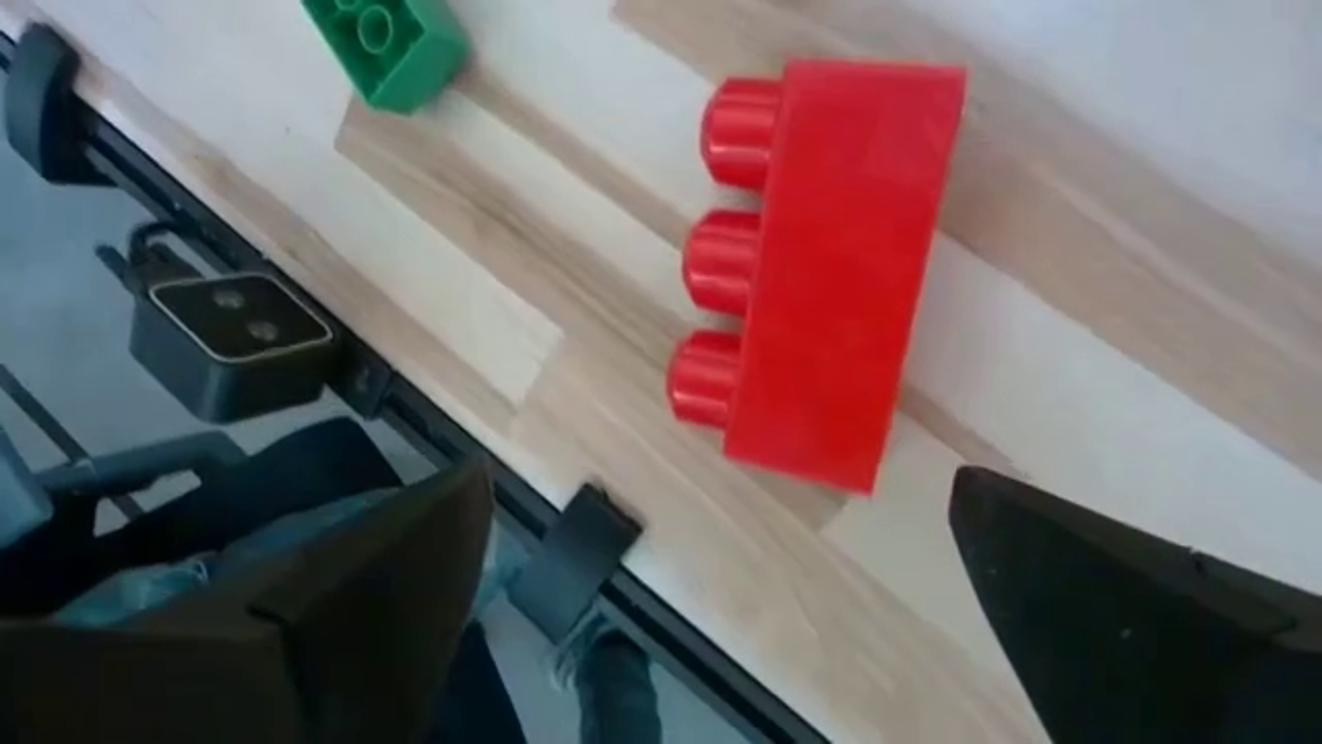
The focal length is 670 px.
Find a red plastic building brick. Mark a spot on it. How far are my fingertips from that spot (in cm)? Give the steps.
Where the fingertips would meet: at (727, 488), depth ~ 10.9 cm
Red plastic building brick: at (829, 137), depth ~ 14.6 cm
Ahead = object depth - fingertip depth = 14.6 - 10.9 = 3.7 cm
Right of the fingertips ~ 2.6 cm
Down from the fingertips ~ -7.0 cm
Distance = sqrt(ahead**2 + right**2 + down**2) = sqrt(3.7**2 + 2.6**2 + (-7.0)**2) = 8.3 cm
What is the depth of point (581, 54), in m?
0.196
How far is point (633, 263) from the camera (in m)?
0.203
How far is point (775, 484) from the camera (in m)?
0.199
